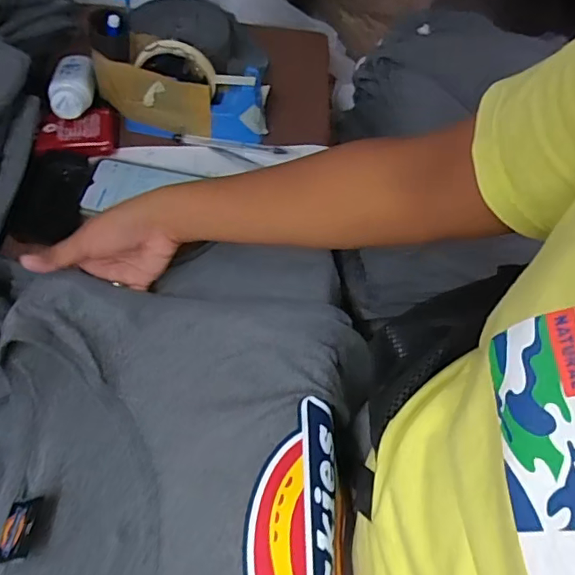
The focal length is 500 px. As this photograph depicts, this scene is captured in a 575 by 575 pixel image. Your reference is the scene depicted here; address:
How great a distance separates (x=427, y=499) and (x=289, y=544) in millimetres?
157

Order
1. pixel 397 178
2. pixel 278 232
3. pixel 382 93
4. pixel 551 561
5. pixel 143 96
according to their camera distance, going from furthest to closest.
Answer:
pixel 382 93, pixel 143 96, pixel 278 232, pixel 397 178, pixel 551 561

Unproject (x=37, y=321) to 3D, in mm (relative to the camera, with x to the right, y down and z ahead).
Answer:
(-211, 28, 423)

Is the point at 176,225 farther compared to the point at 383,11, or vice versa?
the point at 383,11

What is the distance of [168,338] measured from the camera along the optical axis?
1.508 feet

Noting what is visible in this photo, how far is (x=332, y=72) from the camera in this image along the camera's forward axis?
33.39 inches

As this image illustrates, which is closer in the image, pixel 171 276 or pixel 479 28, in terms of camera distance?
pixel 171 276

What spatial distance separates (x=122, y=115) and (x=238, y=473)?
42.0 cm

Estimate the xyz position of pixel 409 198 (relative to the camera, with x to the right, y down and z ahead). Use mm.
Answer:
(87, -63, 356)

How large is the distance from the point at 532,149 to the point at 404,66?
20.63 inches

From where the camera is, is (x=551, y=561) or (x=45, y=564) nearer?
(x=551, y=561)

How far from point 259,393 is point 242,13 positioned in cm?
66.1

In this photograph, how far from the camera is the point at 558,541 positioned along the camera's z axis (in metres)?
0.175

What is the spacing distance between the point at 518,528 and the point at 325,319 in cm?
30.2

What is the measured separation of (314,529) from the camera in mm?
397

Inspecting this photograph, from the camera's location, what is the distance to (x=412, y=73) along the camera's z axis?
712mm

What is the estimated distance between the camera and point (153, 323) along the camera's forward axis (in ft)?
1.507

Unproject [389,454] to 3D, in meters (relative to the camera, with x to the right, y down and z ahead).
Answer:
(0.063, 0.103, 0.314)

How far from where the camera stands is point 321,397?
450 millimetres

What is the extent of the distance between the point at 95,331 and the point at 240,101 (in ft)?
0.960

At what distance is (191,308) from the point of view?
0.473m

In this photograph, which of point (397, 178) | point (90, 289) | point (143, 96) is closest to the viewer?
point (397, 178)

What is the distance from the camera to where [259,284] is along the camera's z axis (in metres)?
0.495
